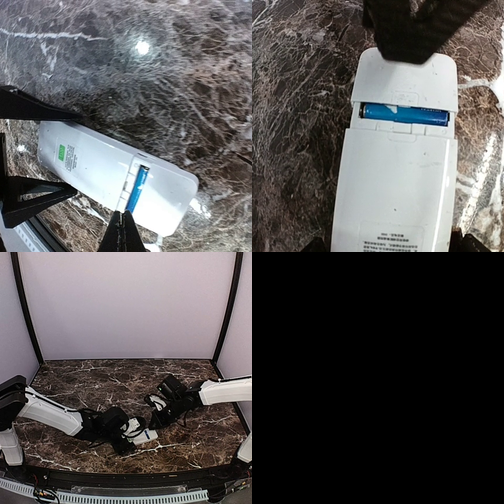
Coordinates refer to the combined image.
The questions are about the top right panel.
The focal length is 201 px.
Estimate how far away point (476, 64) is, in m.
0.120
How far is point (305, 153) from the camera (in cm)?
10.9
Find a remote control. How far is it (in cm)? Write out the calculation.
Pixel: (394, 193)
Endpoints: (340, 163), (456, 174)
Apparent size = sqrt((456 - 340)**2 + (174 - 163)**2) = 117 px
Actual size ~ 5.3 cm
Distance = focal length * actual size / apparent size = 201 * 5.3 / 117 = 9.1 cm
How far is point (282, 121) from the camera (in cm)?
11.5
